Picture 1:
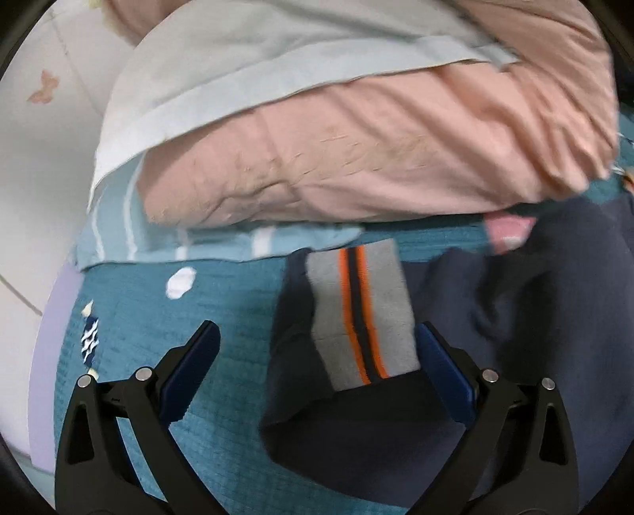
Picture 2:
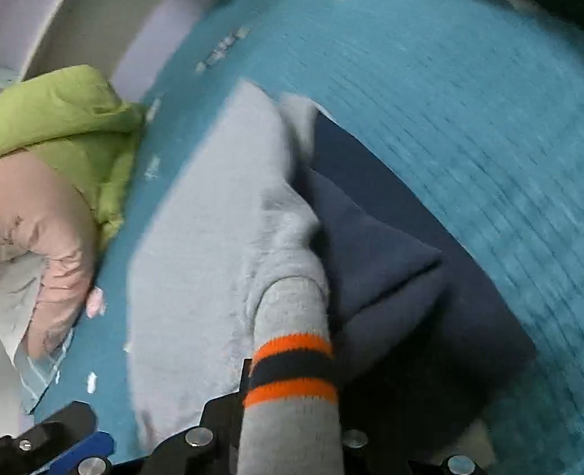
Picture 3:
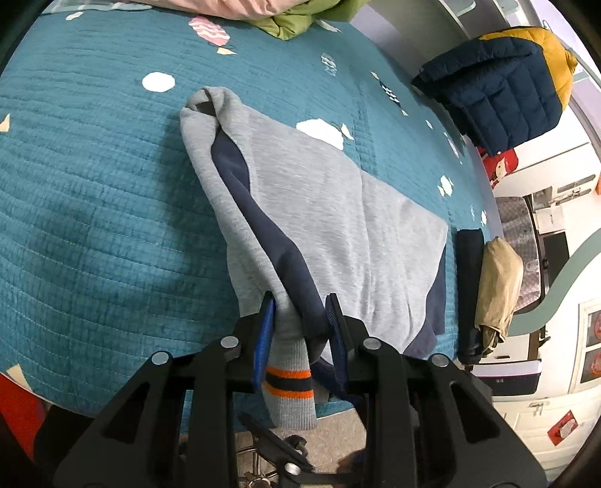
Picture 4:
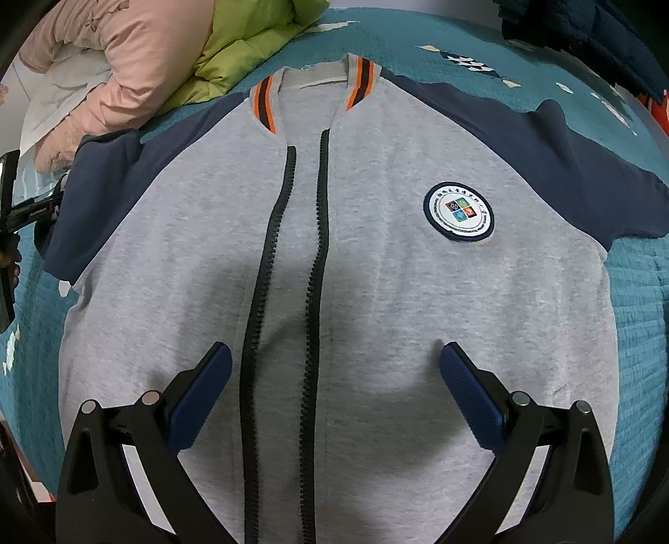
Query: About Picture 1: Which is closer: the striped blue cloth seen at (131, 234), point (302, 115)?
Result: point (302, 115)
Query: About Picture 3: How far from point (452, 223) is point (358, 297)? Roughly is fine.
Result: approximately 470 mm
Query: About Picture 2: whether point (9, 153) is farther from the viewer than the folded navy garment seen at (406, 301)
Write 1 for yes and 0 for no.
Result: 1
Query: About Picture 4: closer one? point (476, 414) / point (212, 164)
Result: point (476, 414)
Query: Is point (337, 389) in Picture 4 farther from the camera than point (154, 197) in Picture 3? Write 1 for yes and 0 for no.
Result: 0
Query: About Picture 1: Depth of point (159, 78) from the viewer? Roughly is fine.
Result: approximately 105 mm
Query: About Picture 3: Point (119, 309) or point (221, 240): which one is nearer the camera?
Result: point (119, 309)
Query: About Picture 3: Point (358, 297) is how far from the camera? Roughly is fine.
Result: approximately 212 mm
